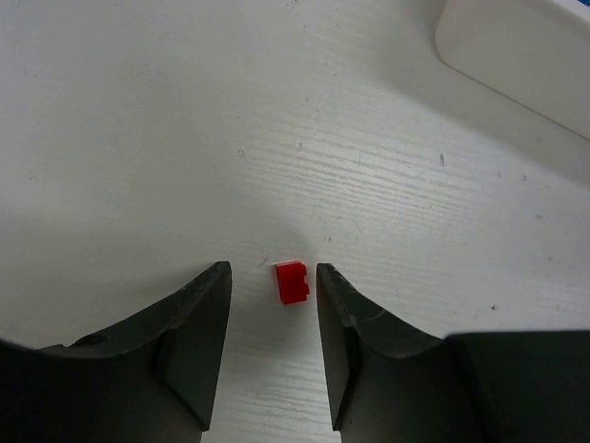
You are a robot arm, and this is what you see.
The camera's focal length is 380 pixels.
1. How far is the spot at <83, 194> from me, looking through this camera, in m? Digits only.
0.144
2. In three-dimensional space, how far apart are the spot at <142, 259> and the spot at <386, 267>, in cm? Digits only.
10.2
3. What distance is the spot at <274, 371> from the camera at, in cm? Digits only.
15.7
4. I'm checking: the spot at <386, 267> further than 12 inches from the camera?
No
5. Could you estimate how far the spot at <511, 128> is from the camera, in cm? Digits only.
17.9
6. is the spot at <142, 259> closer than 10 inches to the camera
Yes
